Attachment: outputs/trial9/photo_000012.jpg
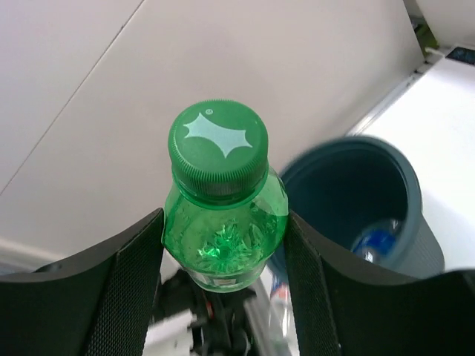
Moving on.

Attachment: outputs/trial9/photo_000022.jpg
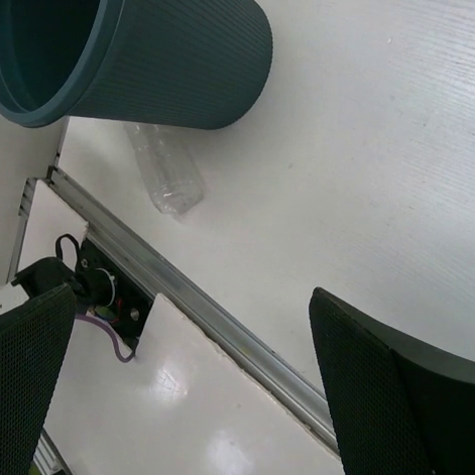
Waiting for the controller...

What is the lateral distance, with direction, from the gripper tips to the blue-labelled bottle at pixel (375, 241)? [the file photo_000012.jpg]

24.1cm to the right

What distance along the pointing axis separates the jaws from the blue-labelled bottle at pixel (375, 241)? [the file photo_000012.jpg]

15.5cm

